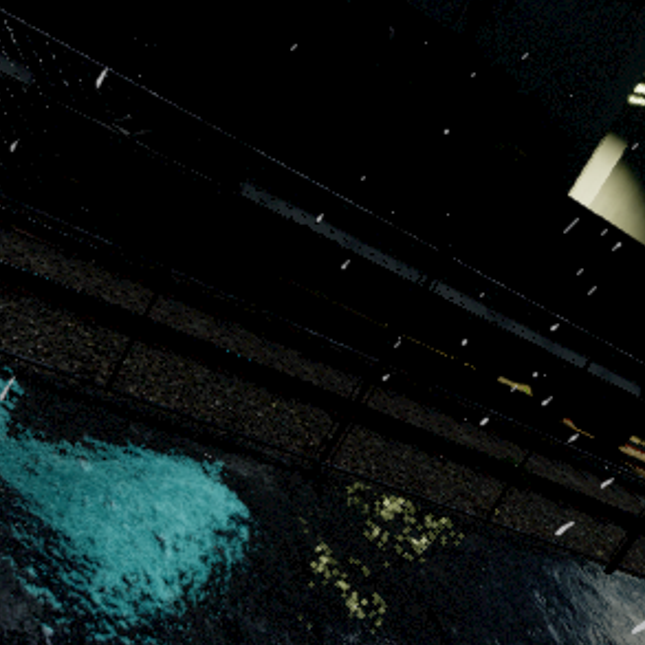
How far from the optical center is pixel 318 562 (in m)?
4.95

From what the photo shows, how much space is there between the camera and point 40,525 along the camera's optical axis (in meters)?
3.47

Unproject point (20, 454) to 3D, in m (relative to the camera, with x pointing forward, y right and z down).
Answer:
(3.89, -1.77, 0.77)

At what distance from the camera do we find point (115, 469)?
14.3 feet

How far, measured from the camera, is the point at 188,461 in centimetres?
509

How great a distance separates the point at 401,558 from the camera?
243 inches

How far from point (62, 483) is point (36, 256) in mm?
3942

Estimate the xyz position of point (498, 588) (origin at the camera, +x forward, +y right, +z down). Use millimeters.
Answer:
(6816, 1474, 2359)

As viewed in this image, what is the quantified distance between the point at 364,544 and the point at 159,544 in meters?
2.30

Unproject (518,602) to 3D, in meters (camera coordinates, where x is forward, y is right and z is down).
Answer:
(6.87, 1.65, 2.48)

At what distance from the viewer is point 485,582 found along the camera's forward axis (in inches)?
266

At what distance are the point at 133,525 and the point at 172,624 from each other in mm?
688

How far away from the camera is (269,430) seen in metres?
6.37

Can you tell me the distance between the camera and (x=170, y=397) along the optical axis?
5.77m

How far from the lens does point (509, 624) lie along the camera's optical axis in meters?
6.51
